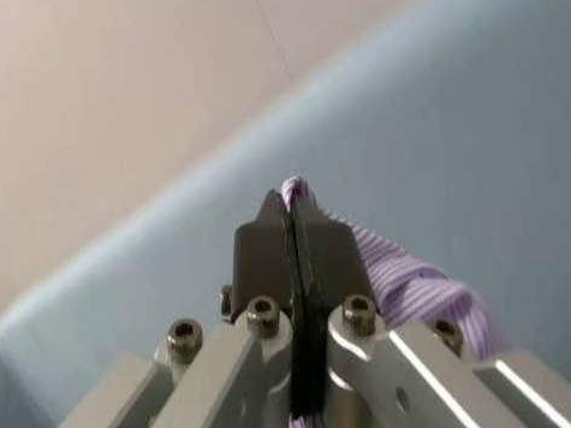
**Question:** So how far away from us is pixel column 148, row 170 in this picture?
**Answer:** 77.8 cm or so.

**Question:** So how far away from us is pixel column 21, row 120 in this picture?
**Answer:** 83.2 cm or so.

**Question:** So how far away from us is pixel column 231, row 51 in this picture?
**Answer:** 62.0 cm or so.

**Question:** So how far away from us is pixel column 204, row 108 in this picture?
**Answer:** 67.9 cm or so.

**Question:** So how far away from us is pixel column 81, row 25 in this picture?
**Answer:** 67.2 cm or so.

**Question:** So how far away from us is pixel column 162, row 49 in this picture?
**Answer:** 65.6 cm or so.

